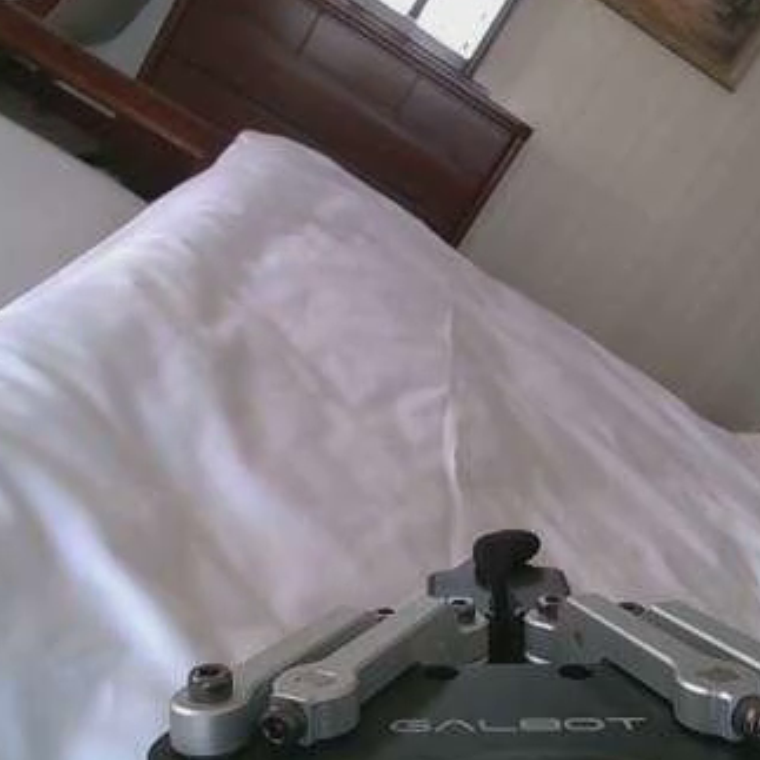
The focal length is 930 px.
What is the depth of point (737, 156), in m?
3.52
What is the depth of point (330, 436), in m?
0.62
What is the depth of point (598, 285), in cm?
365.6
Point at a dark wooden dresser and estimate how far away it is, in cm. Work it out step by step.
Pixel: (260, 48)
Edges: (175, 2), (499, 175)
Apparent size = √((499 - 175)² + (175 - 2)²) = 367 px
Real size ≈ 114.4 cm
Distance from the camera = focal length × real size / apparent size = 930 × 114.4 / 367 = 289.9 cm
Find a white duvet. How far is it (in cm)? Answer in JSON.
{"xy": [264, 412], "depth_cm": 59.7}
